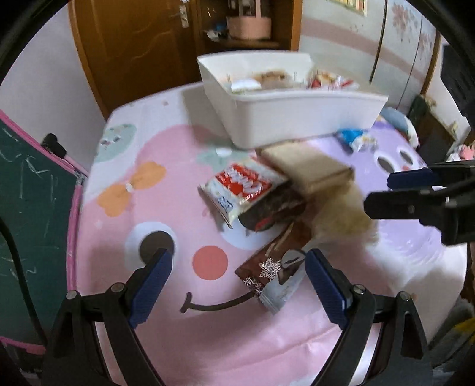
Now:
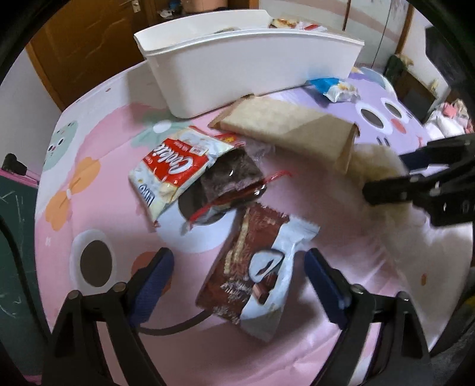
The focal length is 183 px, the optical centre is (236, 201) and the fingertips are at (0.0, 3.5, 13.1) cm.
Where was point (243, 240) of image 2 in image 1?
[284, 238]
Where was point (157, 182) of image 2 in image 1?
[234, 197]
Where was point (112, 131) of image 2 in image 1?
[175, 144]
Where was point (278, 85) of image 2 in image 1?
[316, 132]
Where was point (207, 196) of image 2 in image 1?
[266, 210]
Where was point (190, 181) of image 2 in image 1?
[258, 199]
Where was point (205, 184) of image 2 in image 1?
[265, 202]
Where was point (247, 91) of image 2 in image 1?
[293, 136]
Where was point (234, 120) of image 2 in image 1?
[279, 159]
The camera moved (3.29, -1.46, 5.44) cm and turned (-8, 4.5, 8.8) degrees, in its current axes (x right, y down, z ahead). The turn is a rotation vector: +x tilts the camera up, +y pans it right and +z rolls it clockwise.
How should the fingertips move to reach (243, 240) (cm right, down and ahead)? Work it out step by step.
Match in image 1: (284, 238)
Lens distortion: too large to triangulate
Estimated depth ≈ 11.2 cm
Right of the camera = (x − centre x) × depth / focal length = (243 − 236) × 11.2 / 183 = 0.4 cm
Down from the camera = (y − centre y) × depth / focal length = (240 − 201) × 11.2 / 183 = 2.4 cm
Offset = (right, down, depth) − fingertips = (0.4, 2.4, 11.2) − (0.0, 3.5, 13.1) = (0.4, -1.1, -1.9) cm
Between the fingers? maybe
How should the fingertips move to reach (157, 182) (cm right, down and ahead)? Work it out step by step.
Match in image 1: (234, 197)
Lens distortion: too large to triangulate
Estimated depth ≈ 11.6 cm
Right of the camera ≈ -5.3 cm
Down from the camera ≈ -1.3 cm
Offset = (right, down, depth) − fingertips = (-5.3, -1.3, 11.6) − (0.0, 3.5, 13.1) = (-5.3, -4.8, -1.5) cm
Between the fingers? no
